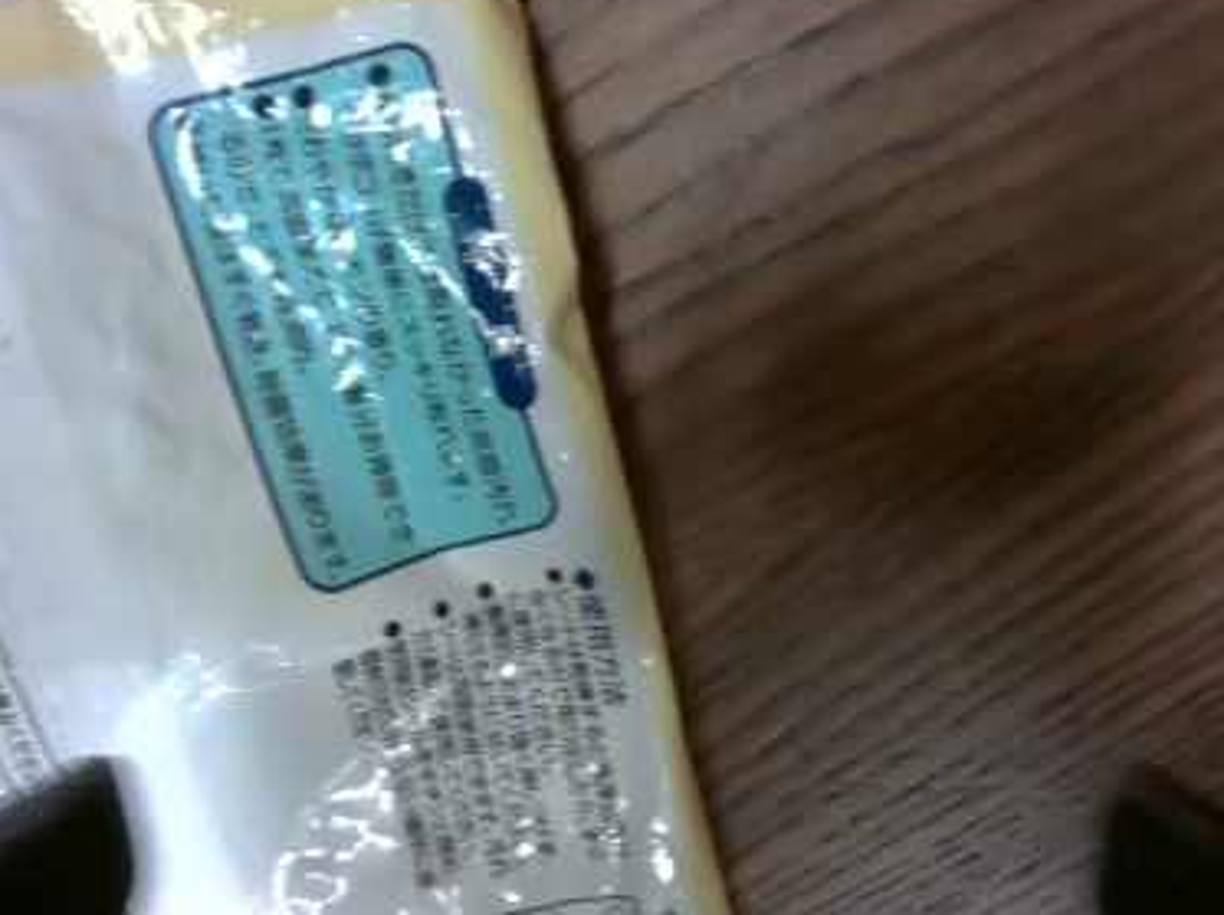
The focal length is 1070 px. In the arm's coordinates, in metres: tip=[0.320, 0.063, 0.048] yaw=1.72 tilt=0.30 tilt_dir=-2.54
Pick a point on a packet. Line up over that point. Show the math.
Packet: pixel (178, 57)
Where the gripper would land: (657, 645)
Offset right in the picture ≈ -0.056 m
Offset up in the picture ≈ 0.073 m
Picture right, in the arm's axes = (cos(yaw), sin(yaw)) = (cos(1.72), sin(1.72)) = (-0.149, 0.989)
Picture up, in the arm's axes = (-sin(yaw), cos(yaw)) = (-0.989, -0.149)
Move = offset right × picture right + offset up × picture up = -0.056 × (-0.149, 0.989) + 0.073 × (-0.989, -0.149) = (-0.064, -0.066) m
Goal = tip + move = (0.320, 0.063) + (-0.064, -0.066) = (0.256, -0.003) m
Length of the move = √((-0.064)² + (-0.066)²) = 0.092 m
Lined up already (within 0.02 m)? 0.092 ≥ 0.02, so no
